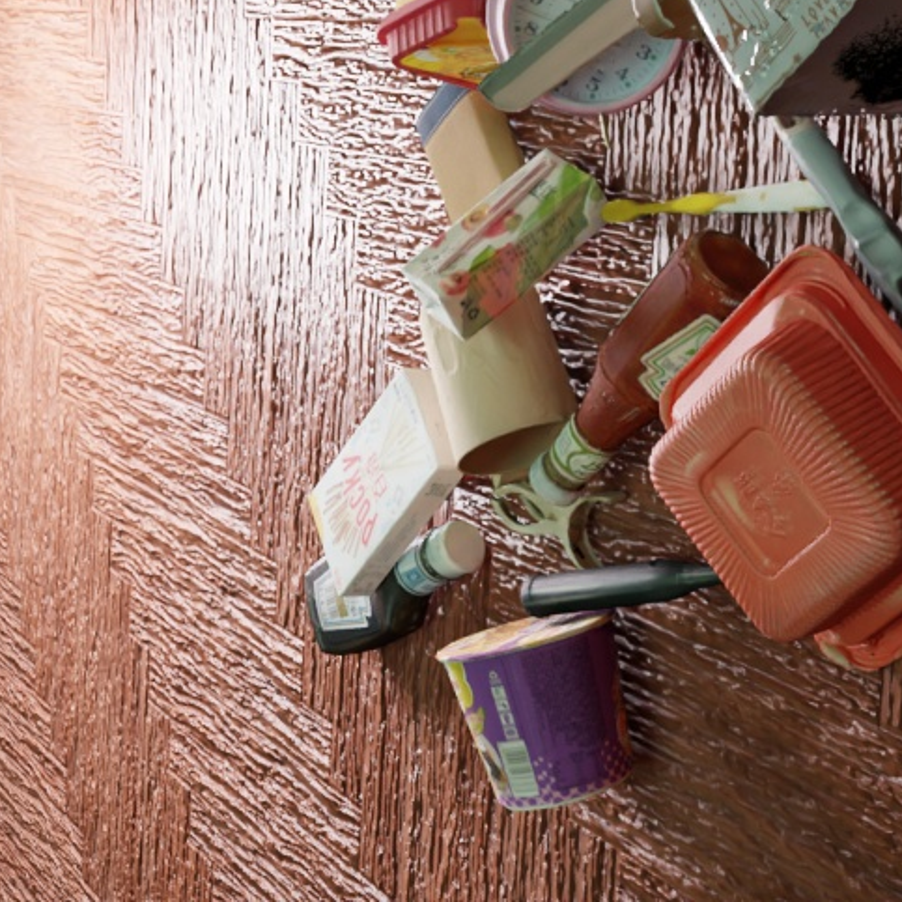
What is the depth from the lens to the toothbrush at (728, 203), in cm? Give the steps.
Edges: (602, 214), (819, 193)
Physical size parallel to the image plane ≈ 12.2 cm
Size in the image = √((819 − 602)² + (214 − 193)²) = 218 px
Focal length ≈ 1710 px
Depth = focal length × physical size / size in the image = 1710 × 12.2 / 218 = 95.7 cm
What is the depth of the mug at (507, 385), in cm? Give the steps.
Edges: (428, 313), (472, 476)
Physical size parallel to the image plane ≈ 10.7 cm
Size in the image = √((472 − 428)² + (476 − 313)²) = 169 px
Depth = focal length × physical size / size in the image = 1710 × 10.7 / 169 = 108.3 cm
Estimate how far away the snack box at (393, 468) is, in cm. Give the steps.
Edges: (424, 370), (340, 594)
Physical size parallel to the image plane ≈ 16.4 cm
Size in the image = √((424 − 340)² + (594 − 370)²) = 239 px
Depth = focal length × physical size / size in the image = 1710 × 16.4 / 239 = 117.3 cm
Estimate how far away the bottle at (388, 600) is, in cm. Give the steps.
Edges: (306, 611), (487, 554)
Physical size parallel to the image plane ≈ 13.6 cm
Size in the image = √((487 − 306)² + (611 − 554)²) = 190 px
Depth = focal length × physical size / size in the image = 1710 × 13.6 / 190 = 122.4 cm
